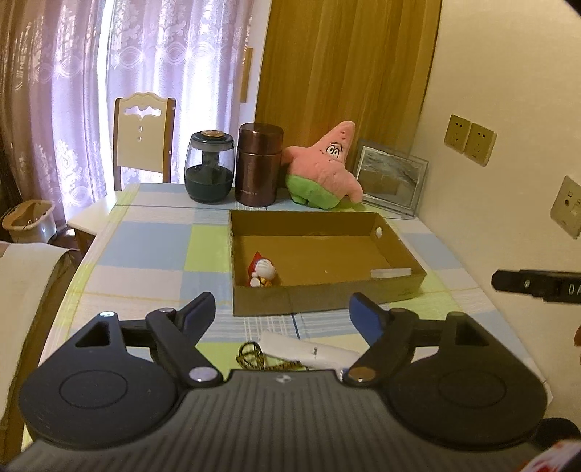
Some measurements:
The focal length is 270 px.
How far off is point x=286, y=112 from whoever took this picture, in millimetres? 658 millimetres
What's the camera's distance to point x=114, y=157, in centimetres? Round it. 121 centimetres
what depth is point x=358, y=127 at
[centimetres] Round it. 72 centimetres
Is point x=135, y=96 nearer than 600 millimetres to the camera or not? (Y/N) N
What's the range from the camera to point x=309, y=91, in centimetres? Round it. 64 centimetres
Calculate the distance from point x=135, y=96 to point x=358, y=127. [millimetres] 1052 millimetres
